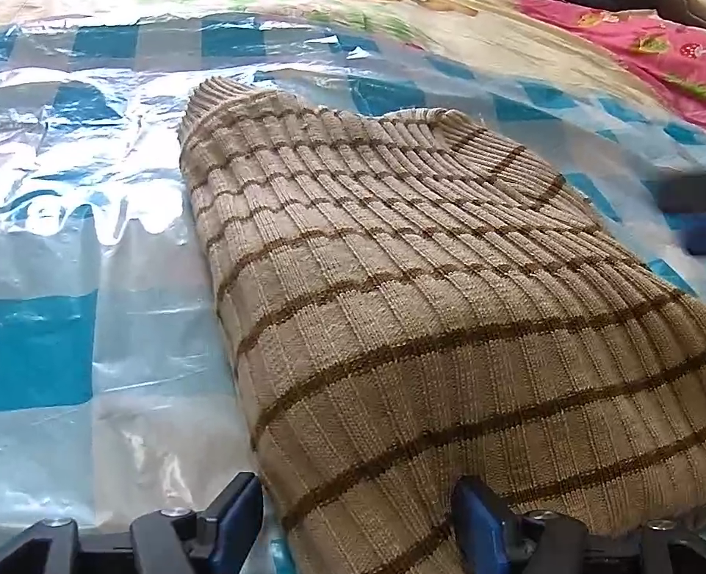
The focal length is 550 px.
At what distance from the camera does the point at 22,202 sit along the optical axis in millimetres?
247

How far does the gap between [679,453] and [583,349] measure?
47 mm

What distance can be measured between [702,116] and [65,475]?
87.2 cm

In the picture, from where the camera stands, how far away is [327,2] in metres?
0.64

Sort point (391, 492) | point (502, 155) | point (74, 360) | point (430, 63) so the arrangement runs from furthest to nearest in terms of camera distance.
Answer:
point (430, 63) > point (502, 155) > point (74, 360) > point (391, 492)

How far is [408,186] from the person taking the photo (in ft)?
0.76

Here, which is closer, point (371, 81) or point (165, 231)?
point (165, 231)

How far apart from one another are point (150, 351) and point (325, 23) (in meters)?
0.41

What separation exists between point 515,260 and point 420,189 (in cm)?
6.0

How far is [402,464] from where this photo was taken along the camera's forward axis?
0.13 meters

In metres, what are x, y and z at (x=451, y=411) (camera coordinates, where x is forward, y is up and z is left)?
(0.141, -0.033, -0.026)

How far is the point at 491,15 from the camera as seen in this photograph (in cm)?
82.8

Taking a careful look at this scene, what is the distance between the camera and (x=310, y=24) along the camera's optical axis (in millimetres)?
482

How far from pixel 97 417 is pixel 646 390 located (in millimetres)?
187

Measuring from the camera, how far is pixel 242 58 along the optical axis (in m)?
0.42

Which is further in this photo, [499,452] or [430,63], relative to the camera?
[430,63]

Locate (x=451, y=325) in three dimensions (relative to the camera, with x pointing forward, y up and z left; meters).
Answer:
(0.149, -0.011, -0.027)

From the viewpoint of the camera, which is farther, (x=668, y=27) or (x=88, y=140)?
(x=668, y=27)

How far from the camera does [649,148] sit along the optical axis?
0.47 metres

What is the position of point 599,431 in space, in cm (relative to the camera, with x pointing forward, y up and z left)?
(14.4, -4.0, -7.2)

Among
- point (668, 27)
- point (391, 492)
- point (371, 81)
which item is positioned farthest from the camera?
point (668, 27)

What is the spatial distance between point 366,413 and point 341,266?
0.05 meters

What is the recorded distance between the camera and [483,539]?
0.10m
